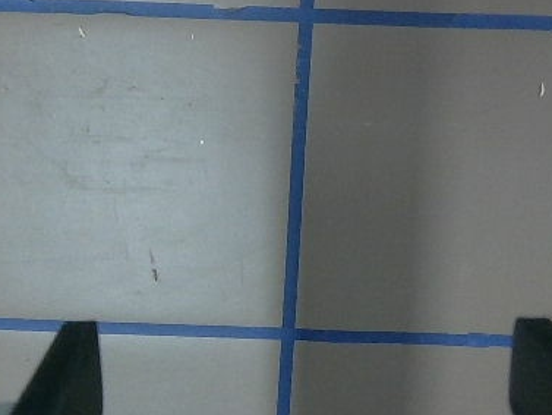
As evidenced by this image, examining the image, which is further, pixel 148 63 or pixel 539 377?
pixel 148 63

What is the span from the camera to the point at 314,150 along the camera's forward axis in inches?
19.31

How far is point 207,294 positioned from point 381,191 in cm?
15.1

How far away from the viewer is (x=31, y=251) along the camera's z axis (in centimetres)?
50.7

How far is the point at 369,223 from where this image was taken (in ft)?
1.664

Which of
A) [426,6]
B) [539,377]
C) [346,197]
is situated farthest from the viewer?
[346,197]

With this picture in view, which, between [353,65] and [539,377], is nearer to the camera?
[539,377]

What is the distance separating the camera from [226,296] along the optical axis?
1.707 ft

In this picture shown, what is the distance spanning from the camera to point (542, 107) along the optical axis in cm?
48.6

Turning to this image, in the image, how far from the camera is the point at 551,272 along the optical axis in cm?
52.1

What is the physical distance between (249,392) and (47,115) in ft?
0.855

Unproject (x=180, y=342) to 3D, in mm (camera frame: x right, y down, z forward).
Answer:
(-73, 103, 530)

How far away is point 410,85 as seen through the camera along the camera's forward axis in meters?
0.479

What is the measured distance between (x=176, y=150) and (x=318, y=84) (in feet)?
0.365

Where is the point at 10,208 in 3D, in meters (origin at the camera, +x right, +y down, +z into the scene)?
(-0.194, 0.001, 0.497)

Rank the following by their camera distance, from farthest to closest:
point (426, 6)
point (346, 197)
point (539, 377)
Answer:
point (346, 197)
point (426, 6)
point (539, 377)

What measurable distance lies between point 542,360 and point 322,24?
0.369 meters

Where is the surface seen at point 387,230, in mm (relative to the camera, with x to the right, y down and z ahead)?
(82, 17, 509)

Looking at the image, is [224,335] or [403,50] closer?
[403,50]

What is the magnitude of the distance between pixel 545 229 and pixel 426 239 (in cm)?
8.7

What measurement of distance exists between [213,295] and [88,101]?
170 mm

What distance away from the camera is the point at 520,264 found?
519mm

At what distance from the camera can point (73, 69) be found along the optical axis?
0.470m
